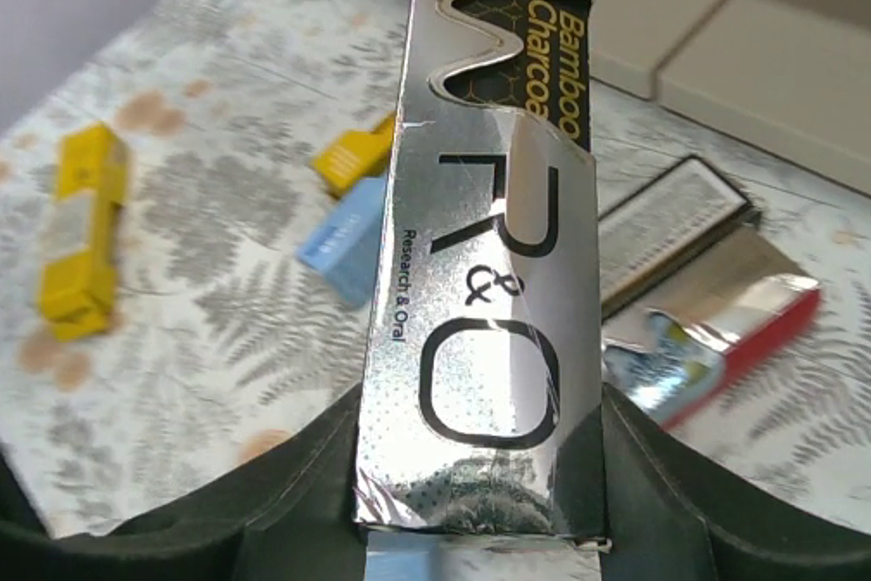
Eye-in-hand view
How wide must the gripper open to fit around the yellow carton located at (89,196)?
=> 0.043 m
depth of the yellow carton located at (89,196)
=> 0.474 m
